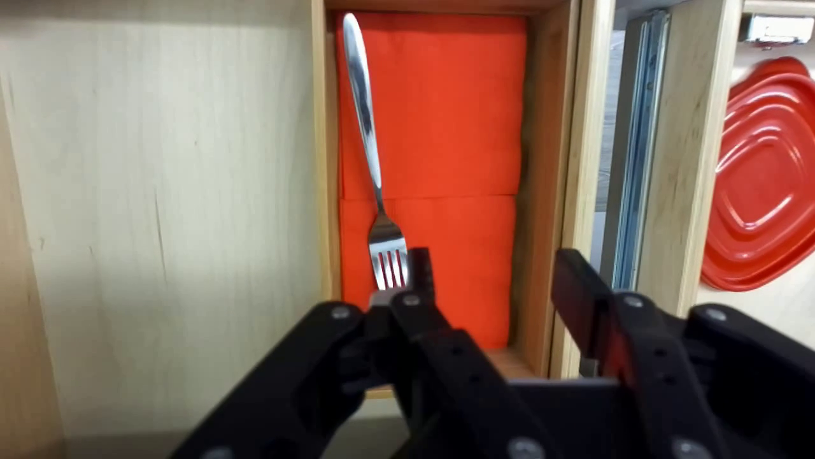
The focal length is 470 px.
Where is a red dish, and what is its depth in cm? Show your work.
Pixel: (761, 172)
Edges: (753, 289), (789, 57)
Size in the image = sqrt((789 - 753)**2 + (289 - 57)**2) = 235 px
Real size ~ 18.4 cm
Distance = focal length * real size / size in the image = 470 * 18.4 / 235 = 36.8 cm
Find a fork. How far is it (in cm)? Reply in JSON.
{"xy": [371, 150], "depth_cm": 30.9}
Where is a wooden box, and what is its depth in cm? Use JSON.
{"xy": [321, 159], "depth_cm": 27.6}
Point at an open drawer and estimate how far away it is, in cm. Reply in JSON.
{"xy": [178, 191], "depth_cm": 32.7}
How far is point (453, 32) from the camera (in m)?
0.310
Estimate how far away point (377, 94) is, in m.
0.313
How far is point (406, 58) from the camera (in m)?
0.310
